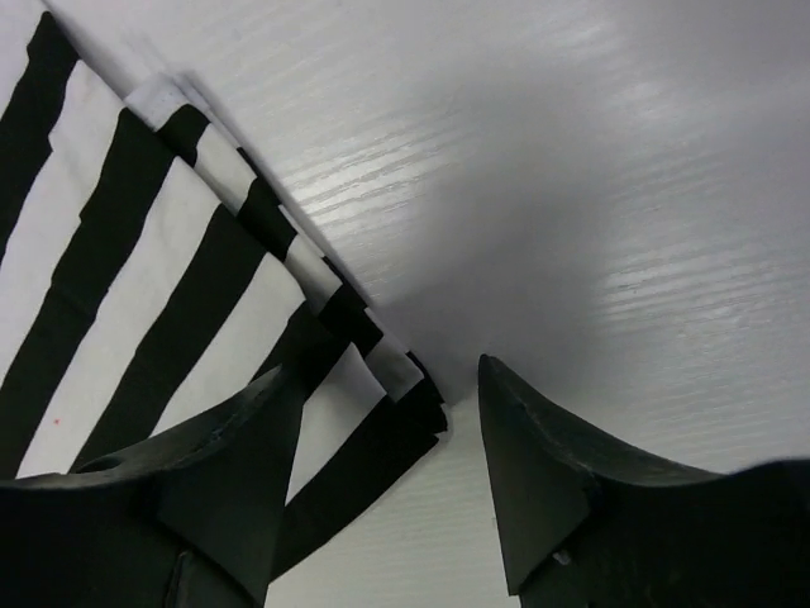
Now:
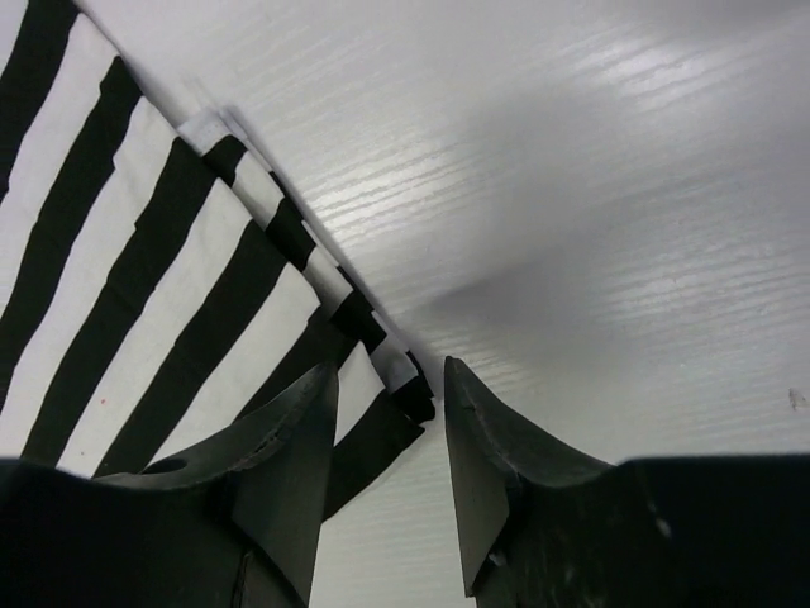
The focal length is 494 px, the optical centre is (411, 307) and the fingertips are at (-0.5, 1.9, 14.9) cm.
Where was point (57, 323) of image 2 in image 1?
out of view
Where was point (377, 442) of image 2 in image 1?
[382, 452]
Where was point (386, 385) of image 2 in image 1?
[387, 391]
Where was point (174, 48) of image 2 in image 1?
[115, 5]
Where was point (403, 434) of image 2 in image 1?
[412, 444]
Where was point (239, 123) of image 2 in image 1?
[199, 90]
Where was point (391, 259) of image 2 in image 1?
[381, 249]
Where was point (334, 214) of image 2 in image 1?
[314, 199]
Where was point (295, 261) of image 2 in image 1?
[275, 251]
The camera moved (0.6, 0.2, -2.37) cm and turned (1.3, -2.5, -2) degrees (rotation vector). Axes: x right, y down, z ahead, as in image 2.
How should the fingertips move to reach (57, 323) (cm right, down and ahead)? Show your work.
Match in image 1: out of view, so can't triangulate
Depth ≈ 21.6 cm
Right of the camera ≈ -15.9 cm
Down from the camera ≈ 0.7 cm
Offset = (right, down, depth) − fingertips = (-15.9, 0.7, 21.6) − (-0.5, 1.9, 14.9) = (-15.4, -1.2, 6.7) cm
Would the fingertips close on that exact spot? no
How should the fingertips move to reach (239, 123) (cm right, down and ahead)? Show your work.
Match in image 1: (199, 90)
Lens distortion: small
Corrected for the turn = (199, 90) rotated by (-1.3, 2.5, 2) degrees = (233, 100)
Shift in y = 100 − 123 = -23 px
Pixels from centre = 100 − 307 = -207 px
Depth = (focal length × move down − pixels from centre × move ahead) ÷ shift = (494 × 0.2 − (-207) × (-2.37)) ÷ (-23) = (98.8 − 490.59) ÷ (-23) = -391.79 ÷ (-23) = 17.0 cm
Right of the camera = (x − centre x) × depth ÷ focal length = (239 − 411) × 17.0 ÷ 494 = -5.9 cm
Down from the camera = (y − centre y) × depth ÷ focal length = (123 − 307) × 17.0 ÷ 494 = -6.3 cm
Offset = (right, down, depth) − fingertips = (-5.9, -6.3, 17.0) − (-0.5, 1.9, 14.9) = (-5.4, -8.2, 2.1) cm
Would the fingertips close on that exact spot? no
